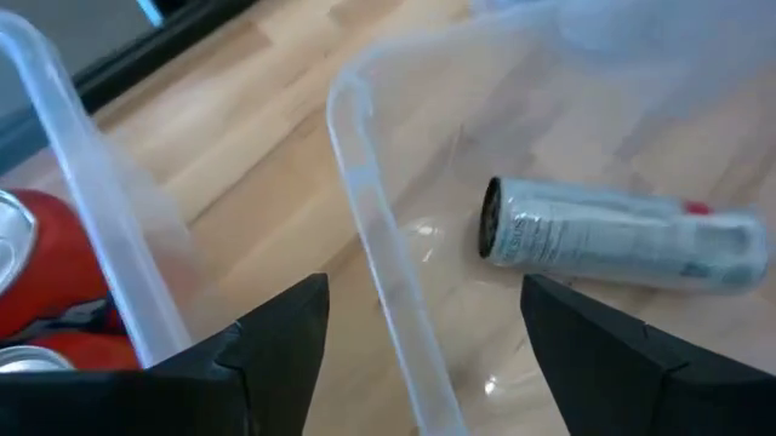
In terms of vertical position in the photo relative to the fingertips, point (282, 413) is further down.
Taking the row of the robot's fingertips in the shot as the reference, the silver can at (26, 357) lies below it.
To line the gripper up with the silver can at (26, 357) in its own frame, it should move 14.1cm left and 3.8cm down.
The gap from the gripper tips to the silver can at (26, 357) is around 14.7cm.
